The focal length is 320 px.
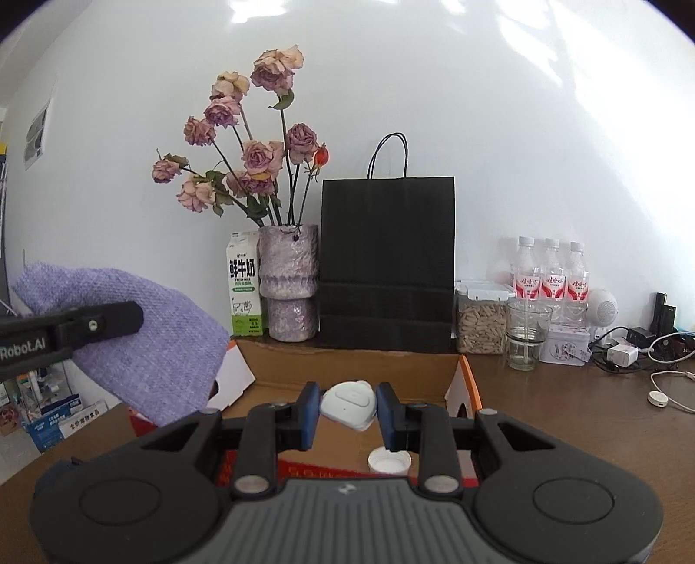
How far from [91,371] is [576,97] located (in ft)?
3.01

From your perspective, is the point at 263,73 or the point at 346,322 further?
the point at 346,322

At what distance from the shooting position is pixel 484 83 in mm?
534

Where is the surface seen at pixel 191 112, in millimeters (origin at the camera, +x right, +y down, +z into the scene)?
(-452, -580, 719)

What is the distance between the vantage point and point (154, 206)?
2.697ft

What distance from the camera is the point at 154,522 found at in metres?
0.04

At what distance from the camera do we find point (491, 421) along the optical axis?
0.269 ft

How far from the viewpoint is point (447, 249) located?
54.1 cm

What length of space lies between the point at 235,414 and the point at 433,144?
2.065ft

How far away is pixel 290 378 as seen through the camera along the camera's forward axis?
1.530ft

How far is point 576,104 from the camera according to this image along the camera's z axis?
48.3 cm

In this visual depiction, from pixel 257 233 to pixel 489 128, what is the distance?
0.57m

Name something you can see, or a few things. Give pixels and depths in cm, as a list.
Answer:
- desk (564, 425): 33.5 cm

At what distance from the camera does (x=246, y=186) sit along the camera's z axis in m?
0.52

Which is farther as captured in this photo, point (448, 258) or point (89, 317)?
point (448, 258)

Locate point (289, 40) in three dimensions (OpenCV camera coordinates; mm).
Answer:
(-155, -710, 604)

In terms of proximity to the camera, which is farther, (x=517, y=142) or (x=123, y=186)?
(x=123, y=186)

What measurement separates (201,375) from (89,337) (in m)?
0.09
